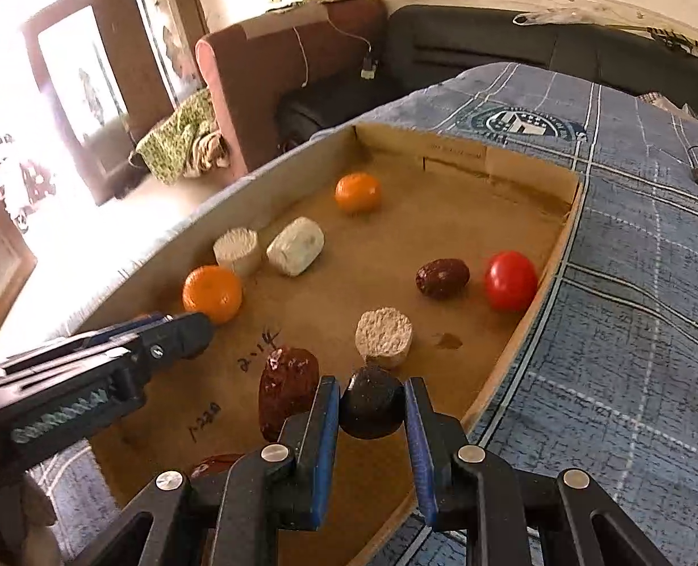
Which one is farther, camera-wise: the dark round fruit located at <370, 403> or the spot at <285, 456>?
dark round fruit located at <370, 403>
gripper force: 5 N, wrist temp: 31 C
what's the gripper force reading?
The gripper force reads 5 N.
How much more distant from the viewpoint is the spot at <75, 185> than the spot at <230, 53>, in mm? Just the number.
1178
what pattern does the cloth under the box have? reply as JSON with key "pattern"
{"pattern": "pale crossing lines on a denim-like texture"}
Could you estimate how far the spot at <449, 168> is from the camera, in mm? Just the number.
259
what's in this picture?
A black gripper holds a small dark round item over a shallow cardboard box with assorted fruit and pale chunky pieces in it, on a blue cloth with sofas behind.
